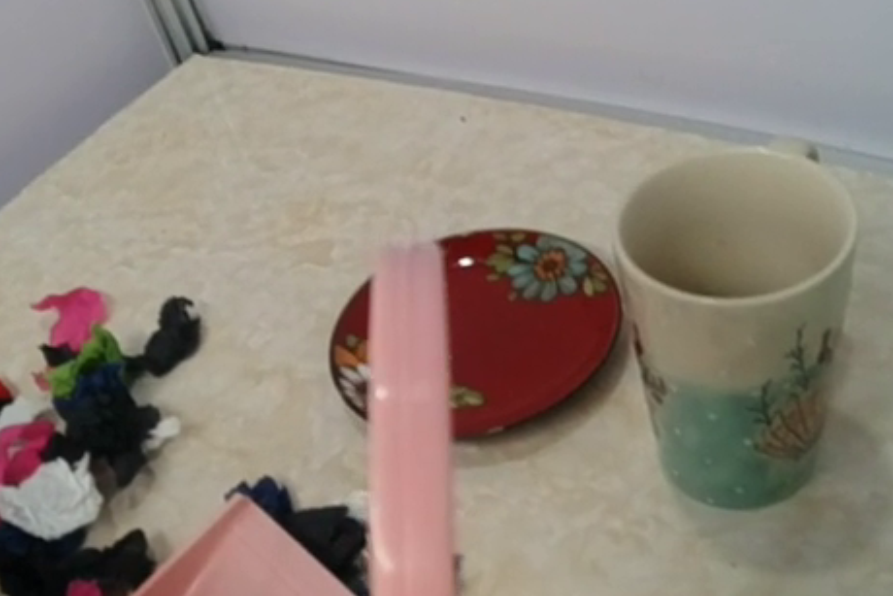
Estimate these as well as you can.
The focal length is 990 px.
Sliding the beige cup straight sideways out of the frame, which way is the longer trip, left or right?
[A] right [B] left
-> B
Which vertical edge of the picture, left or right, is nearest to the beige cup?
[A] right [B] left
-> A
